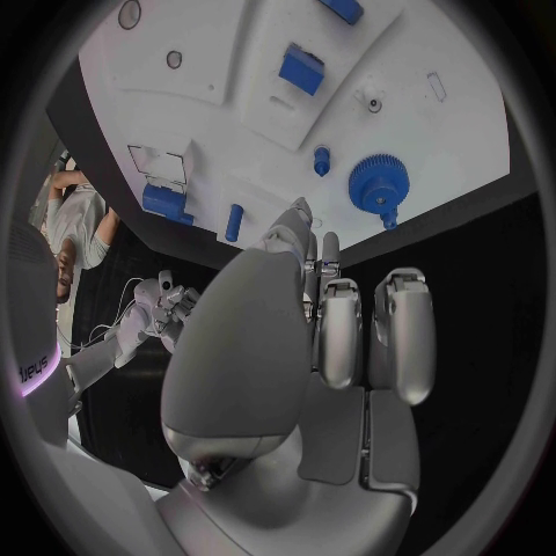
How much distance separates the camera from the point at column 250, row 194? Answer in cm.
16.6 cm
depth of the board at column 232, row 110
Answer in cm.
9.2 cm
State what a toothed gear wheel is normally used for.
Transmitting rotation between machine parts
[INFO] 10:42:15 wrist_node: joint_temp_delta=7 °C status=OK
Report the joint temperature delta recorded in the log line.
The recorded joint temperature delta is 7 °C.
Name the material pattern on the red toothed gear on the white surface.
The toothed gear is blue, not red, and it looks plain with no pattern.
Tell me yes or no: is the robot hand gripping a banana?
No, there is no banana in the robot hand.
